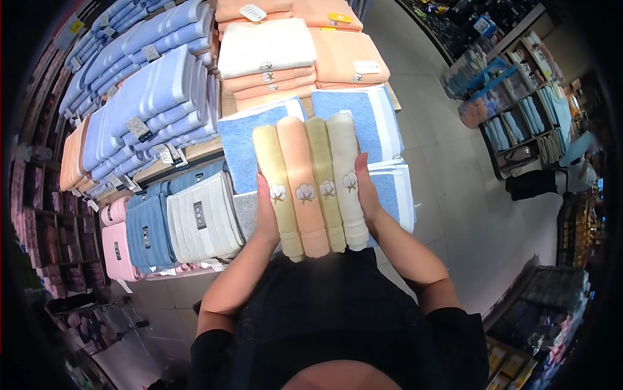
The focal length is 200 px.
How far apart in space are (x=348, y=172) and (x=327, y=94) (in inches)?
9.47

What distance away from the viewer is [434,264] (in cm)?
28.3

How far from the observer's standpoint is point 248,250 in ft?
0.947

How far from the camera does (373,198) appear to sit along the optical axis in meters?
0.267

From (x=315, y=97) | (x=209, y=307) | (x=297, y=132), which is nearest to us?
(x=297, y=132)

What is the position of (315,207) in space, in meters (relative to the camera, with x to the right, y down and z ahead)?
(-0.001, 0.019, 0.248)

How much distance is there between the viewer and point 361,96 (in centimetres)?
40.6

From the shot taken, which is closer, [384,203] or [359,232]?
[359,232]

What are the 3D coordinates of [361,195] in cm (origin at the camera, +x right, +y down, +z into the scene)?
(6.0, 0.5, 25.9)

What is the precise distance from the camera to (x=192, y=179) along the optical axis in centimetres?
43.8

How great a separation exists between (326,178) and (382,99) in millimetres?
292

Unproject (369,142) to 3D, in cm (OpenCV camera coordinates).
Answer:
(11.3, -10.5, 40.2)

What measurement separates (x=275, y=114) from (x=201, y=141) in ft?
0.581

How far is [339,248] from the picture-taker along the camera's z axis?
0.884 ft

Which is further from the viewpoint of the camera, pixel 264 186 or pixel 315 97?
pixel 315 97

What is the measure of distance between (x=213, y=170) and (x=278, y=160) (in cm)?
28.7

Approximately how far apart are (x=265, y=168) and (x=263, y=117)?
0.631 ft

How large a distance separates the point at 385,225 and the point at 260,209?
7.24 inches

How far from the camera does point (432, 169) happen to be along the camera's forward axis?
158.2 cm

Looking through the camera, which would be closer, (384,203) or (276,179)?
(276,179)

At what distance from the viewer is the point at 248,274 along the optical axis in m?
0.283

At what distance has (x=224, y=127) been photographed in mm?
368

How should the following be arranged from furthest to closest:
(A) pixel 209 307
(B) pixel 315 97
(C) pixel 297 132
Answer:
(B) pixel 315 97
(A) pixel 209 307
(C) pixel 297 132
